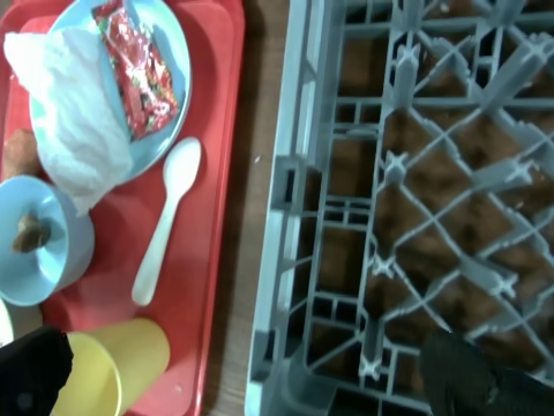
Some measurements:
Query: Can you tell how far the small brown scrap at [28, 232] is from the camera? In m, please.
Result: 0.335 metres
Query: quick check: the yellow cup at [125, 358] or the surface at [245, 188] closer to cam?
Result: the yellow cup at [125, 358]
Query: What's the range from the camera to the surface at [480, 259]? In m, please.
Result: 0.247 metres
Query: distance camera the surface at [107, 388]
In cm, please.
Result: 29.7 centimetres
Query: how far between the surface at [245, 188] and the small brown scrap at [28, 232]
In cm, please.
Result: 21.5 centimetres
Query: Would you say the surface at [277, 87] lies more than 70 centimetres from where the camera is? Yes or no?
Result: no
